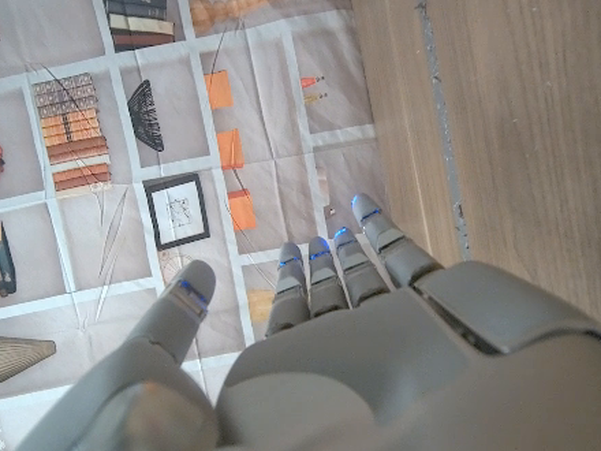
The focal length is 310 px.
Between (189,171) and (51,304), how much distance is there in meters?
0.33

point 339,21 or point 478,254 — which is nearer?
point 478,254

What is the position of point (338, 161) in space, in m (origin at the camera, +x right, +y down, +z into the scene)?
(0.066, -0.100, 0.532)

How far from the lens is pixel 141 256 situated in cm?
54.7

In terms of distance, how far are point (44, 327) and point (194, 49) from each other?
20.30 inches

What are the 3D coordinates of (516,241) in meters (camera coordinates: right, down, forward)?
(0.148, 0.010, 0.200)

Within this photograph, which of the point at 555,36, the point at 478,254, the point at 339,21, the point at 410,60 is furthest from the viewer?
the point at 339,21

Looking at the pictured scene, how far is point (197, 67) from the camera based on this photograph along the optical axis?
0.54 meters

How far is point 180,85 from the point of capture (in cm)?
54.3

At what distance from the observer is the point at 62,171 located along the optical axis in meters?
0.56

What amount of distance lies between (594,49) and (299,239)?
1.437ft

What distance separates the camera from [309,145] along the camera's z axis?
0.53 meters

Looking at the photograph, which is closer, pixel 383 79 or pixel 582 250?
pixel 582 250

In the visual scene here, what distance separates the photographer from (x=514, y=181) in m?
0.19

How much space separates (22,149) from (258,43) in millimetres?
441

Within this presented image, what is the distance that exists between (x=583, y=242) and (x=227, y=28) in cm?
56.6

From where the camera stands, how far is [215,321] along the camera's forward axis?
54.2 cm

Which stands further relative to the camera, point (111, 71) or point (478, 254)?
point (111, 71)

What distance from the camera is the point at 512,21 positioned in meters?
0.17

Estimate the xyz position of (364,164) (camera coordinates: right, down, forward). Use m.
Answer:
(0.112, -0.096, 0.533)

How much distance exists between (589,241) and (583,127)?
0.165 feet

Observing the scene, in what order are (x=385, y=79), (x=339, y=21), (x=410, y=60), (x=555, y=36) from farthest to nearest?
(x=339, y=21), (x=385, y=79), (x=410, y=60), (x=555, y=36)

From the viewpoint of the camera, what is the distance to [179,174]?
0.54m
